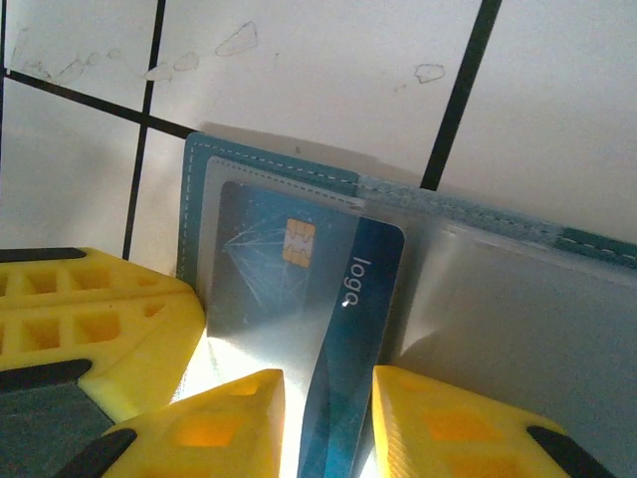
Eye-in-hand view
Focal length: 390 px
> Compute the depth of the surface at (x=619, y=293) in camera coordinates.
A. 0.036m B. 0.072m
B. 0.072m
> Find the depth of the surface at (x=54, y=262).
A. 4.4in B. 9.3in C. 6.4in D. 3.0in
A. 4.4in
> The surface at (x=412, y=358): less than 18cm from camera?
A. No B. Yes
B. Yes
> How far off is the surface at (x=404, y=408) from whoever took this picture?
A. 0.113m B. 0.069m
B. 0.069m
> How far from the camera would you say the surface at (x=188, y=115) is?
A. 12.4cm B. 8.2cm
A. 12.4cm
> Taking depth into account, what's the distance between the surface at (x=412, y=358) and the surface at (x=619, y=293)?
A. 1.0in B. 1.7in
B. 1.7in
